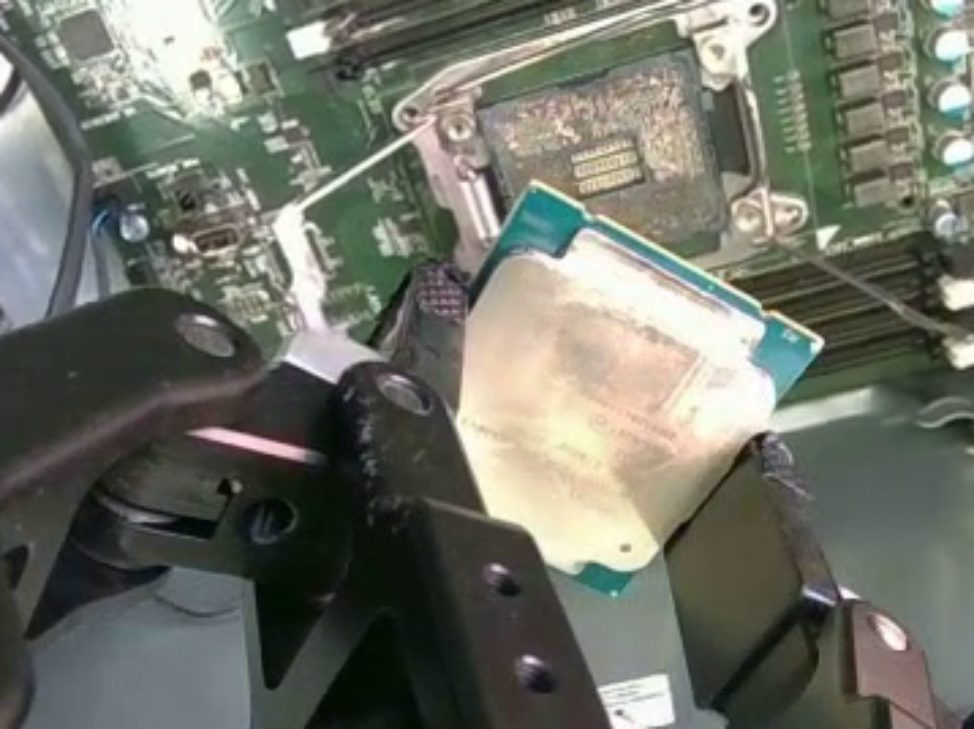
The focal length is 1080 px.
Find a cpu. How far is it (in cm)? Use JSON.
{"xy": [608, 409], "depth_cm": 14.4}
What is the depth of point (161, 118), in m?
0.292
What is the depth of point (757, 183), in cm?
29.4
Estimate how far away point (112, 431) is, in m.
0.087
